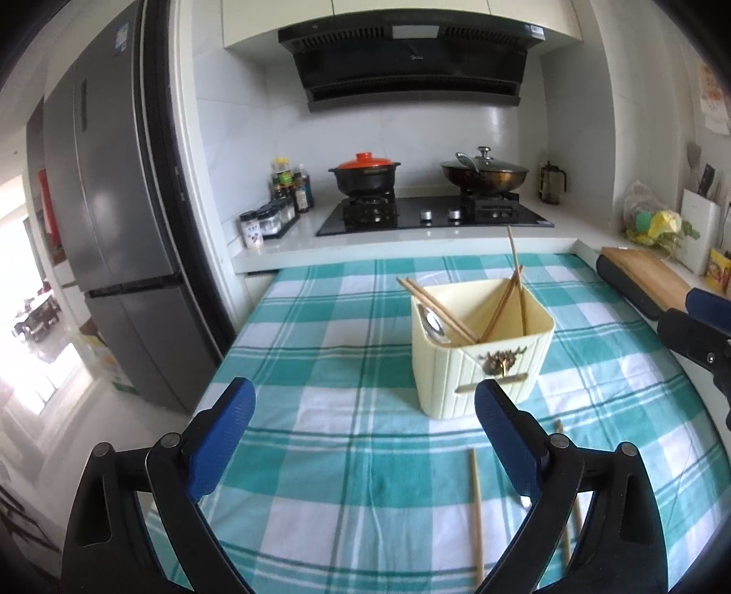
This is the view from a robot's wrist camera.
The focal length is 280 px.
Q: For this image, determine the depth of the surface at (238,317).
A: The depth of the surface at (238,317) is 81.8 cm.
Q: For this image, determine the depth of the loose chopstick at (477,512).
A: The depth of the loose chopstick at (477,512) is 21.8 cm.
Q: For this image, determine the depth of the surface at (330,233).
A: The depth of the surface at (330,233) is 82.5 cm.
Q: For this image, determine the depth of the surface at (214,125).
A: The depth of the surface at (214,125) is 63.7 cm.
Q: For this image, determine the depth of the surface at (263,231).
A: The depth of the surface at (263,231) is 85.2 cm.
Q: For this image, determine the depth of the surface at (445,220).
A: The depth of the surface at (445,220) is 82.4 cm.
